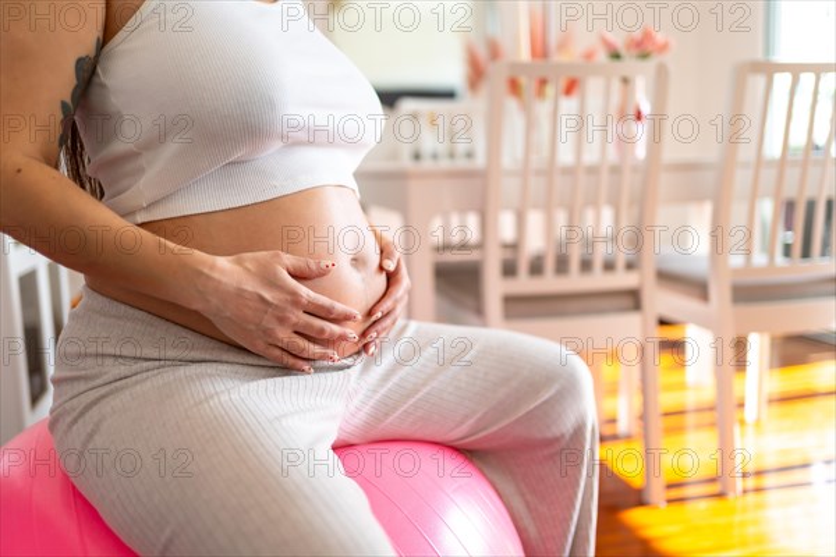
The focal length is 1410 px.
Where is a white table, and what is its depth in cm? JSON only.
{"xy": [468, 192], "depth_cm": 309.8}
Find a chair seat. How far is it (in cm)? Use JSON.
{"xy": [528, 305], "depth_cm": 306.9}
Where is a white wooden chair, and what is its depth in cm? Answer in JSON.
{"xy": [567, 229], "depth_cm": 304.7}
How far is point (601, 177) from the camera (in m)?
3.072
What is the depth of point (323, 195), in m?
2.036
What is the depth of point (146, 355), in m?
1.928
